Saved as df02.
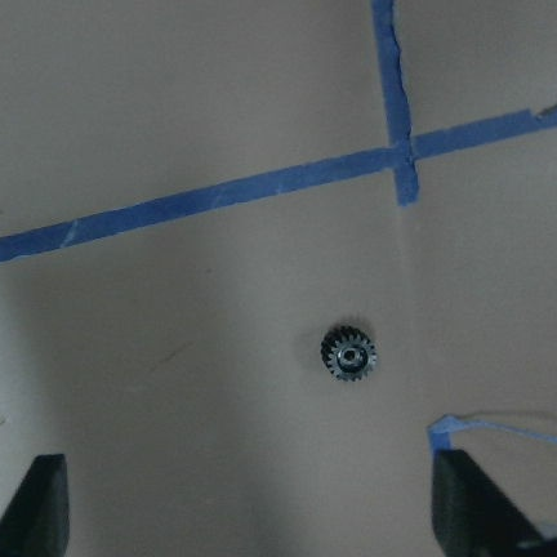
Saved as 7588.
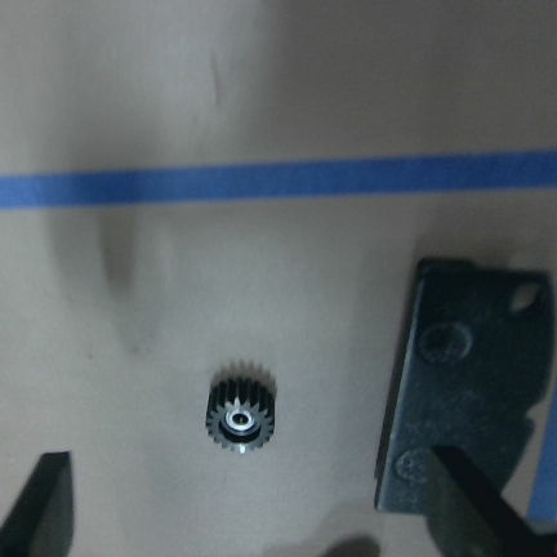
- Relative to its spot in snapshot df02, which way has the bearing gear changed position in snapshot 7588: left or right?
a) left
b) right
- a
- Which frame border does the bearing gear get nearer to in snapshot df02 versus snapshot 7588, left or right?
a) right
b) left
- a
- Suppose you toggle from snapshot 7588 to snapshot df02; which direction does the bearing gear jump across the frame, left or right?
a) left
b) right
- b
